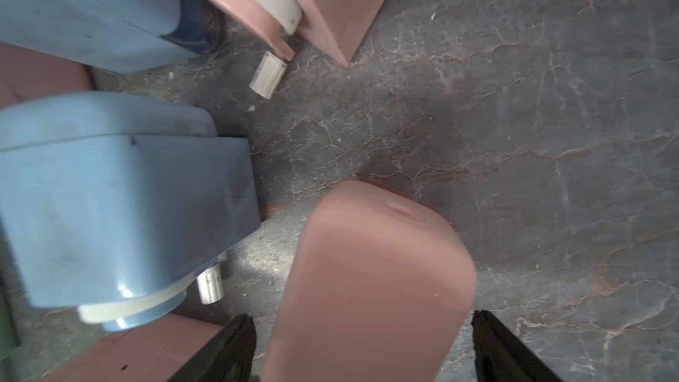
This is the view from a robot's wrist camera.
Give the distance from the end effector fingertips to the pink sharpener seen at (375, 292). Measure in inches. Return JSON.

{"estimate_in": 1.1}

